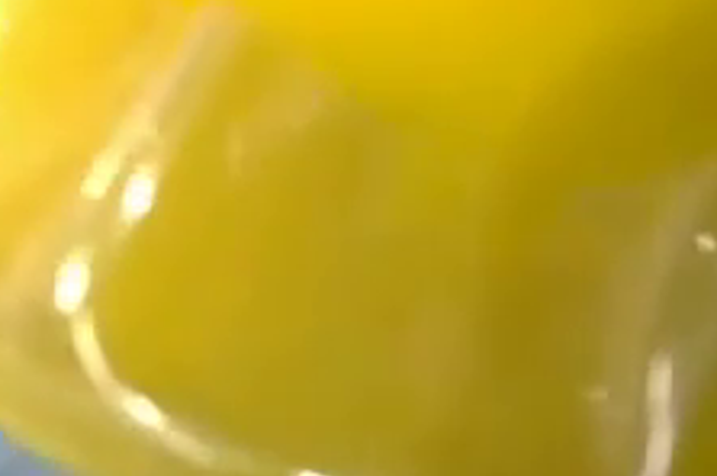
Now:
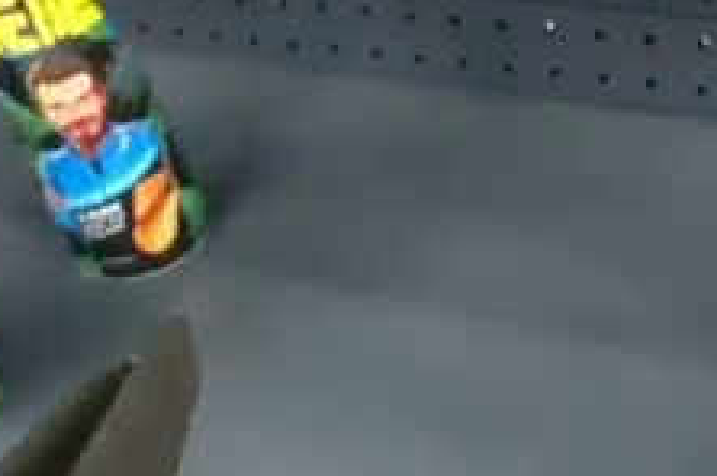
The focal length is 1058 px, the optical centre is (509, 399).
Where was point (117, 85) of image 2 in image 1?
out of view
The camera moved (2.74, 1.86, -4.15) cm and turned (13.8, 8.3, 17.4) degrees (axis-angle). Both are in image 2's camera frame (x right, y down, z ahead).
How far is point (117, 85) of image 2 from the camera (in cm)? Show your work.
Match in image 1: out of view, so can't triangulate
Depth ≈ 39.9 cm
